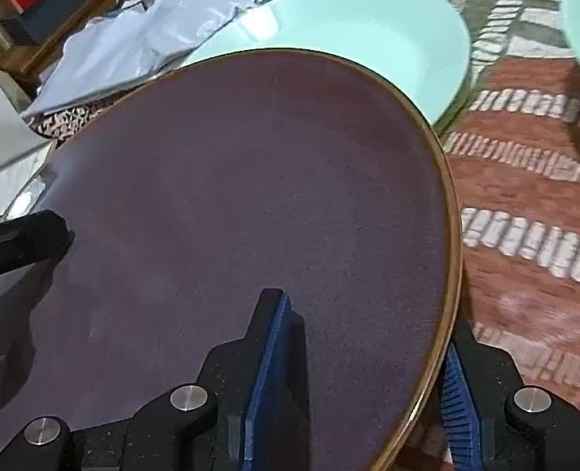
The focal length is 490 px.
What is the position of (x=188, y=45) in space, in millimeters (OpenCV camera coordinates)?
(-134, -238, 586)

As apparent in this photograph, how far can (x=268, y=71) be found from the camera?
17.0 centimetres

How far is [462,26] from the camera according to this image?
219 mm

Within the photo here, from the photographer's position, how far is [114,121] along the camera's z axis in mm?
204

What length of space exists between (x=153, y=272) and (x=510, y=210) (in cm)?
12.5

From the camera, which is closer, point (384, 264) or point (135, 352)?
point (384, 264)

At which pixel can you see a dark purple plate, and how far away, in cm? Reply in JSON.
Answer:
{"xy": [249, 177], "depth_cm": 15.9}

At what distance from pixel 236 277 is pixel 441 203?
0.208 feet

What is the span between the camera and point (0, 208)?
25.17 inches

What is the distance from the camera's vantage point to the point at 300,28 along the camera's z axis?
29.4 centimetres

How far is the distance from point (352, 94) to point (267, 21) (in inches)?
7.37

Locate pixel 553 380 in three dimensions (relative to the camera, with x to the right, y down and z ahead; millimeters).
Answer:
(73, 43, 122)

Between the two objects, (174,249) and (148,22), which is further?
(148,22)

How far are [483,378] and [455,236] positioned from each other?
36 millimetres

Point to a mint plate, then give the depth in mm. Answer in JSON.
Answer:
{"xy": [361, 42], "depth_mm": 265}

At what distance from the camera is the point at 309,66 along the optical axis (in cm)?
16.1

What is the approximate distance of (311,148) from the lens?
0.488 feet

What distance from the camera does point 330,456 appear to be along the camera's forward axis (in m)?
0.097

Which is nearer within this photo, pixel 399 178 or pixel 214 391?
pixel 214 391
